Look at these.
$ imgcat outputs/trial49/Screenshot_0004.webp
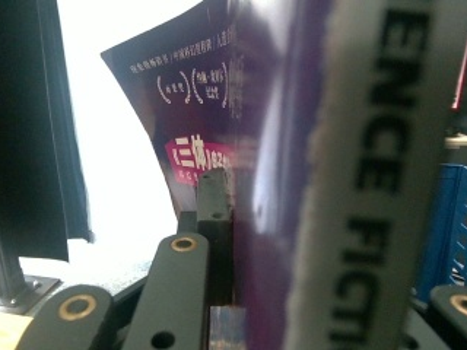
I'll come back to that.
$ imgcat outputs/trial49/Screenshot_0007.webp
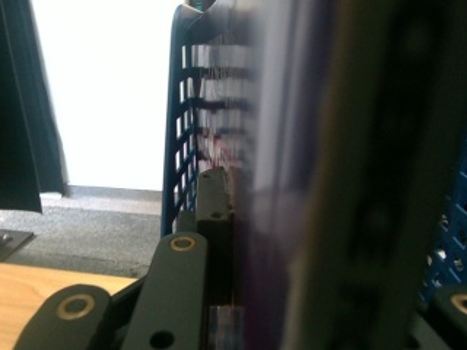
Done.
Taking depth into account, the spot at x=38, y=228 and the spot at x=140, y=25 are 3.6 feet apart.
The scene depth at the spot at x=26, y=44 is 4.6 feet.
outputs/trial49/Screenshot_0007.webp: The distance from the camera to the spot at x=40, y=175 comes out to 5.4 feet.
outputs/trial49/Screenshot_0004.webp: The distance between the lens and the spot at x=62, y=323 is 0.2 feet.
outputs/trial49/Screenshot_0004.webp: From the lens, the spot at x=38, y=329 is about 0.2 feet away.
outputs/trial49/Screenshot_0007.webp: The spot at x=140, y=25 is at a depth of 4.7 feet.
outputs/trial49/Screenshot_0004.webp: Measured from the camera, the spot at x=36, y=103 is 4.0 feet away.
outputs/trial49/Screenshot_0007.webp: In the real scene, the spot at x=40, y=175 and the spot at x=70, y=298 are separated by 6.2 feet, point to point.
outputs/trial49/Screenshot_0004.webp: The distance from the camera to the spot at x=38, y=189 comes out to 4.4 feet.
